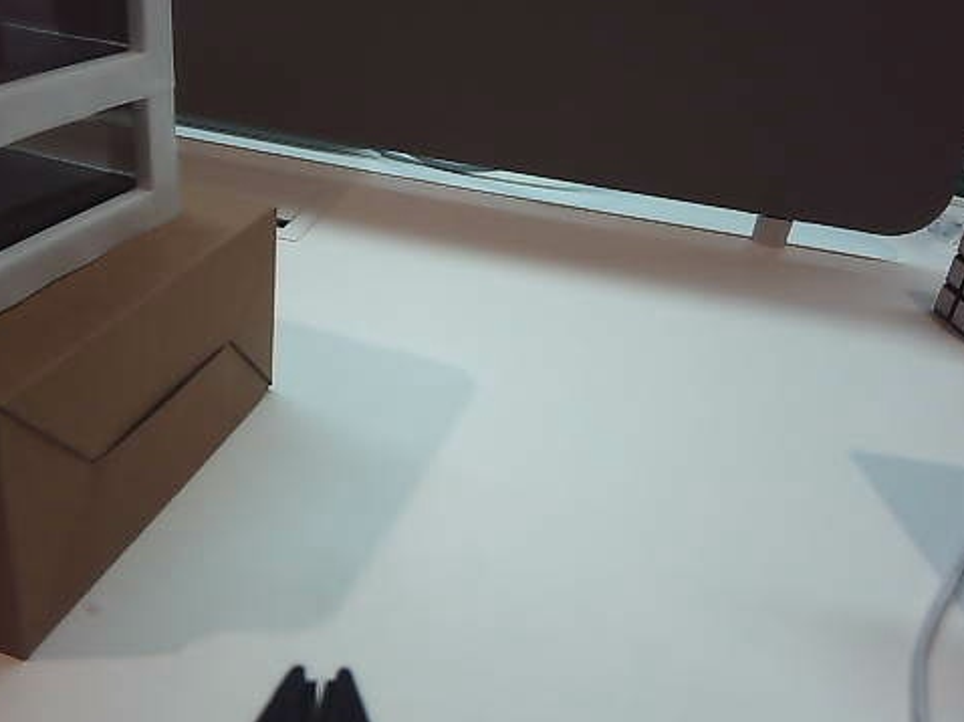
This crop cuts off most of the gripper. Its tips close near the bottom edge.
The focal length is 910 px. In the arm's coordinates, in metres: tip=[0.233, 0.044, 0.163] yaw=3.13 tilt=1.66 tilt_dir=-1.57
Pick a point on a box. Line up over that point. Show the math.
Box: pixel (17, 454)
Where the gripper would land: below the picture
Error right in the picture ≈ -0.093 m
Error up in the picture ≈ 0.138 m
Picture right, in the arm's axes = (cos(yaw), sin(yaw)) = (cos(3.13), sin(3.13)) = (-1.000, 0.012)
Picture up, in the arm's axes = (-sin(yaw), cos(yaw)) = (-0.012, -1.000)
Move = error right × picture right + error up × picture up = -0.093 × (-1.000, 0.012) + 0.138 × (-0.012, -1.000) = (0.091, -0.139) m
Target = tip + move = (0.233, 0.044) + (0.091, -0.139) = (0.324, -0.095) m
Distance to move = √(0.091² + (-0.139)²) = 0.166 m
Lined up before the move (within 0.02 m)? 0.166 ≥ 0.02, so no
